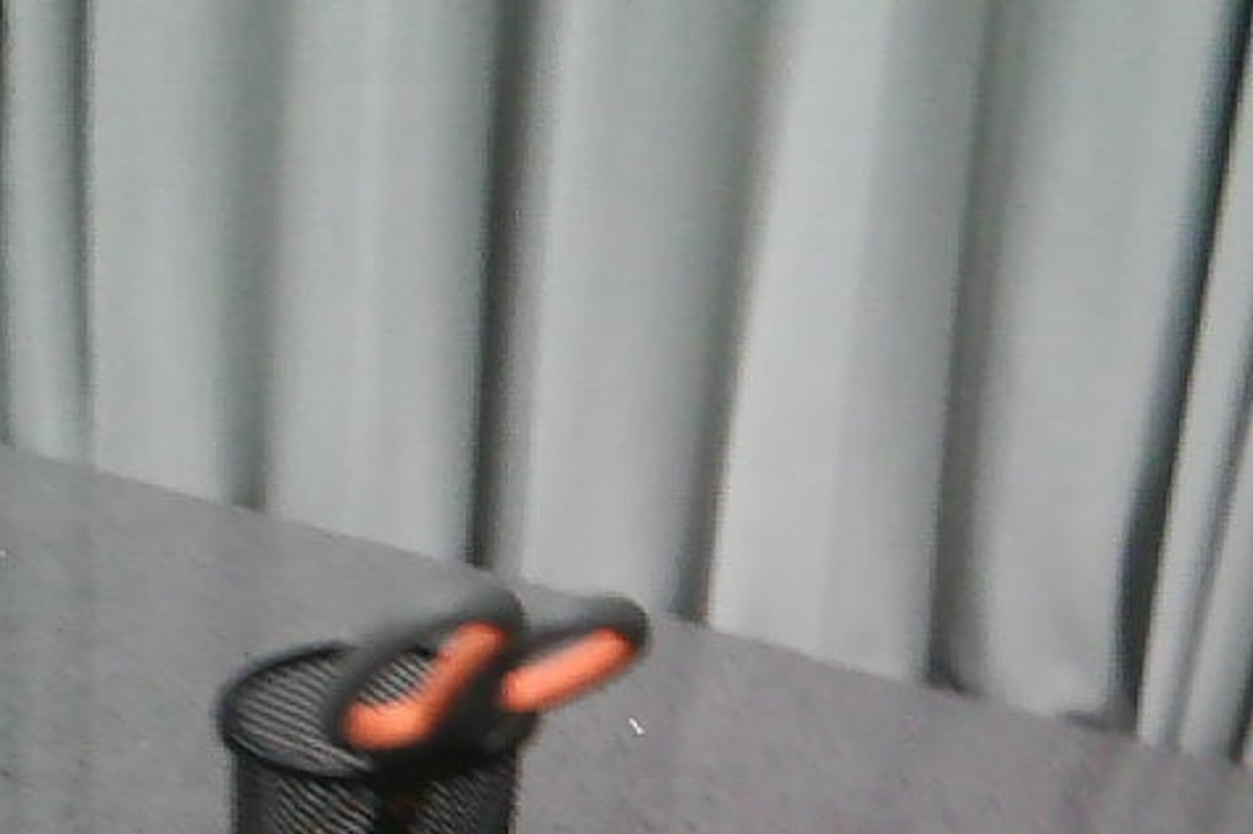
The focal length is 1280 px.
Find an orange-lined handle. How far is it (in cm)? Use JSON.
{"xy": [559, 677], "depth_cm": 33.0}
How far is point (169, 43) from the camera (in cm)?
71.7
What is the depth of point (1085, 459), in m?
0.68
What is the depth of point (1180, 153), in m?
0.61
